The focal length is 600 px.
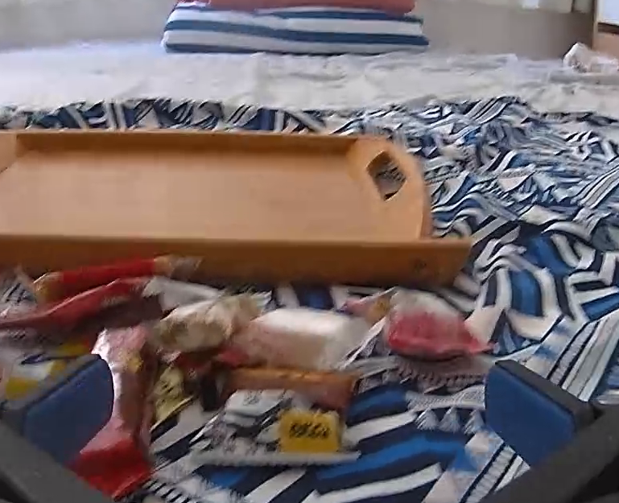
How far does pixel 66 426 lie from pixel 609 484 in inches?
3.61

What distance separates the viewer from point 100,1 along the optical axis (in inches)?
63.97

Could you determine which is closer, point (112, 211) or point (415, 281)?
point (415, 281)

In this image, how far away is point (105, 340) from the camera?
0.713 ft

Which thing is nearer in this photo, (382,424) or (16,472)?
(16,472)

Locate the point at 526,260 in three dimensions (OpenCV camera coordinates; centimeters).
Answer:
(12.8, 0.6, 34.1)

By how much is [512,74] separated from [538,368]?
1.042 metres

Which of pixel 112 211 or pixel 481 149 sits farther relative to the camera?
pixel 481 149

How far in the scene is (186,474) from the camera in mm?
181

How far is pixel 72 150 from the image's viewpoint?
517 mm

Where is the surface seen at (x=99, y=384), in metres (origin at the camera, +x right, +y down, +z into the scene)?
(-0.044, 0.028, 0.120)

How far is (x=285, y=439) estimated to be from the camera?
188 millimetres

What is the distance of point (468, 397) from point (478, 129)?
424 mm

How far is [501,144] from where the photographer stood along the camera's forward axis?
0.564m

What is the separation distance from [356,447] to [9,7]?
6.188 ft

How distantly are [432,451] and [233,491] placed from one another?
0.067 meters

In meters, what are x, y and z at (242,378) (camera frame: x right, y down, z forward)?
(-0.025, 0.048, 0.224)

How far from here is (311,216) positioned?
395 mm

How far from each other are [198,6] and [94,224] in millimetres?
1159

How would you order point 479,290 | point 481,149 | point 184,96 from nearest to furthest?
point 479,290
point 481,149
point 184,96

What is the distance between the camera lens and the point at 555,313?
0.284m

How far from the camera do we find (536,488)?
0.066 m

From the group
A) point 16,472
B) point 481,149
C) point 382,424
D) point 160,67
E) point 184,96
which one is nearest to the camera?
point 16,472
